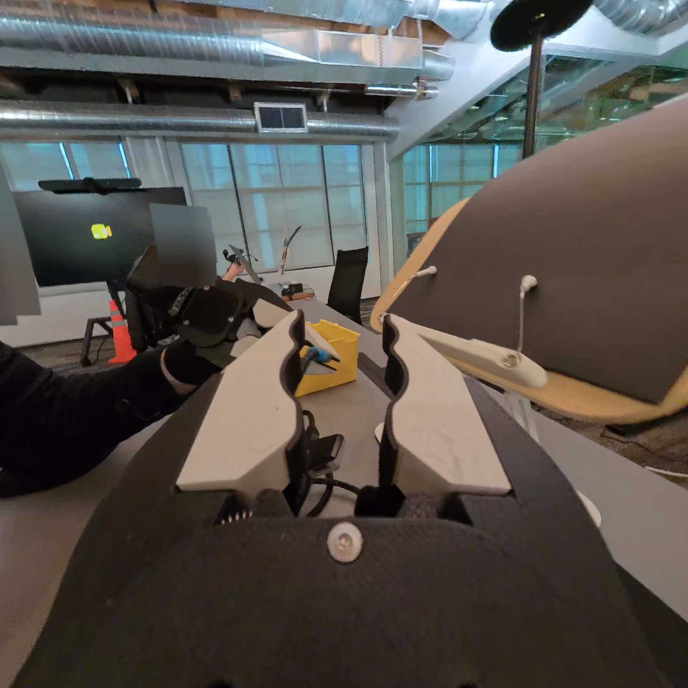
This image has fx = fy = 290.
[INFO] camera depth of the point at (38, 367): 39.5 centimeters
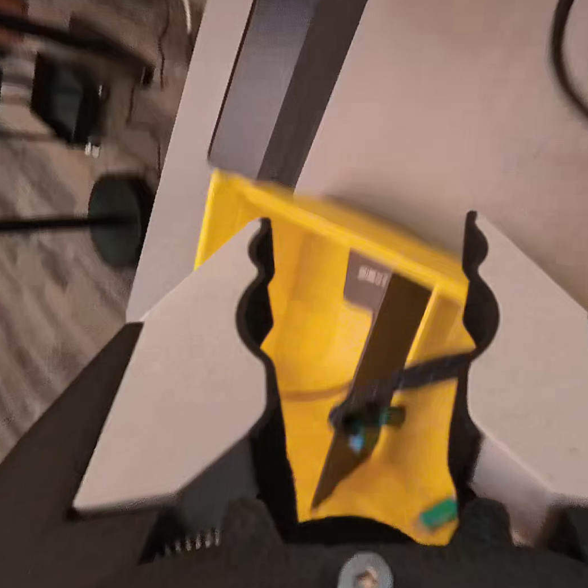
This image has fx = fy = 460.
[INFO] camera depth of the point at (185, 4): 149.2 centimeters
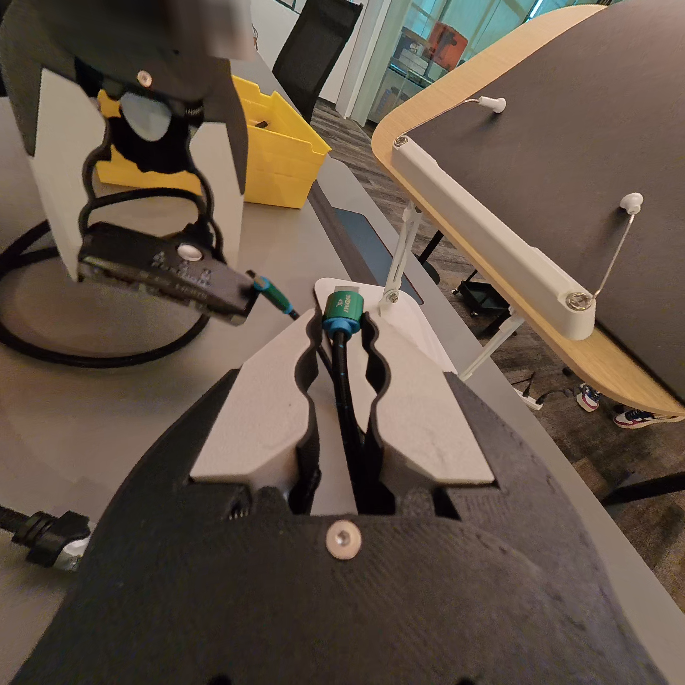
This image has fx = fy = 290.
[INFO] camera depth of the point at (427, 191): 23.0 centimeters
